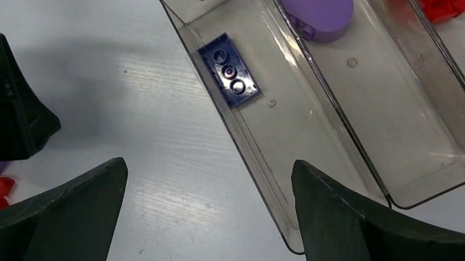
Would nudging the camera leftward bring the purple lego located at (319, 7) closer to the middle of the view?
A) no
B) yes
A)
If this photo were turned upside down, which would then appear lower in it: the purple lego located at (319, 7) or the dark blue lego located at (224, 63)?
A) the dark blue lego
B) the purple lego
B)
Printed on a clear overhead transparency and flipped over, which side of the dark blue lego located at (224, 63) would the purple lego located at (319, 7) show up on, left or right?
A) left
B) right
A)
